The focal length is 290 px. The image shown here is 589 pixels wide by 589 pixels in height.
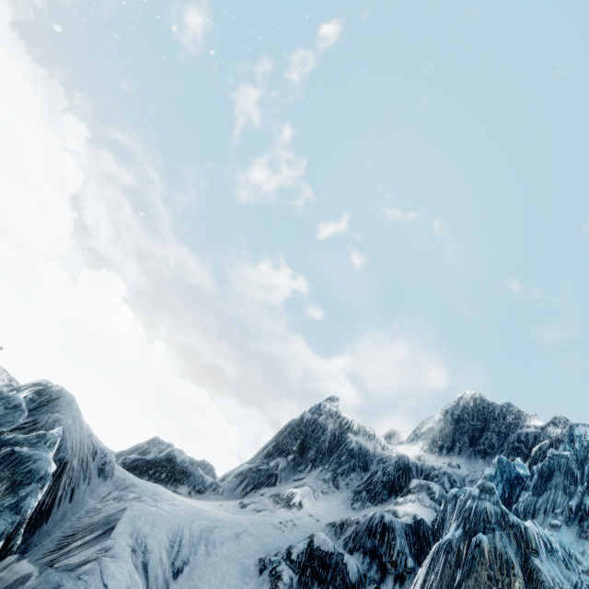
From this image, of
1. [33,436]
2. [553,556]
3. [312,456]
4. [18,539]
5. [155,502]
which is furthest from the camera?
[312,456]

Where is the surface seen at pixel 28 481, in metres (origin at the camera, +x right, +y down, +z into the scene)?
(-4.65, 3.27, 5.14)

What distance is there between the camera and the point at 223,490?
17.9 metres

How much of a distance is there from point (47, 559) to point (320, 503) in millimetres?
13840

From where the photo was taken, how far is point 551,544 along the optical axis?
8.23 m

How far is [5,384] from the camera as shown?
4794 centimetres

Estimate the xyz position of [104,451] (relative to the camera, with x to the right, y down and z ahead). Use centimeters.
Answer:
(-675, 557, 1046)

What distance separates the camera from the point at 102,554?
17.7 ft

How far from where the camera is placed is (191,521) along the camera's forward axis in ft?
32.9

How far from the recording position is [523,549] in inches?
311

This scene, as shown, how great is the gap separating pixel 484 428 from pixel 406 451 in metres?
7.82

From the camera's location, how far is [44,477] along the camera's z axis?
5.38m

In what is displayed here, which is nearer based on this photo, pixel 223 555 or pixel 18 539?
pixel 18 539

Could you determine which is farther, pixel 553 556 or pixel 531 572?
pixel 553 556

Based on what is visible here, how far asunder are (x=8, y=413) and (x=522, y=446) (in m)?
28.8

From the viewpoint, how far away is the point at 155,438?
43812 mm

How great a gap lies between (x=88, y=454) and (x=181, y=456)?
426 inches

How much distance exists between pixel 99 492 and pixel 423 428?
32.1 metres

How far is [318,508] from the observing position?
619 inches

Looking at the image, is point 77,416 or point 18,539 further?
point 77,416

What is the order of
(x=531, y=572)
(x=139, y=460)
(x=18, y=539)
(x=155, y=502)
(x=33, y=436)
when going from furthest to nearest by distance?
(x=139, y=460)
(x=155, y=502)
(x=531, y=572)
(x=33, y=436)
(x=18, y=539)

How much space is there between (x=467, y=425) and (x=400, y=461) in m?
11.6

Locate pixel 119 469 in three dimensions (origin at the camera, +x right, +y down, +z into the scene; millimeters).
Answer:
(-6958, 6958, 11688)
